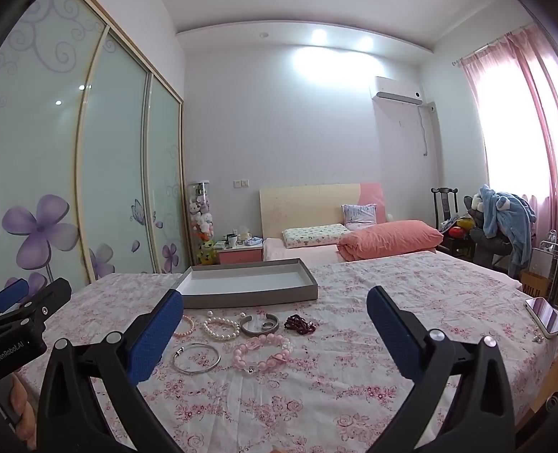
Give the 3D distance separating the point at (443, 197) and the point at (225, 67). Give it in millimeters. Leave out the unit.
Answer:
3207
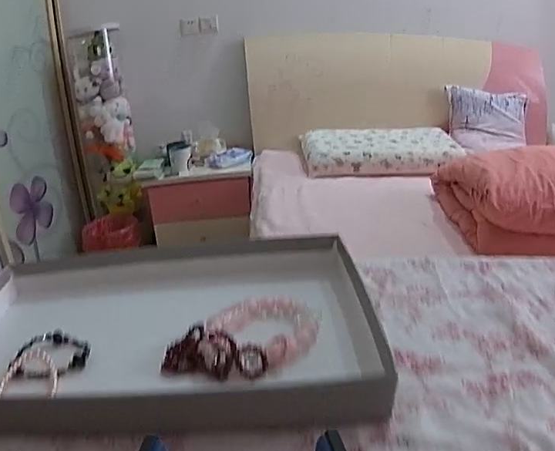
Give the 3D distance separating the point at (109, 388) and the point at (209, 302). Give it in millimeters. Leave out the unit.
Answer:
122
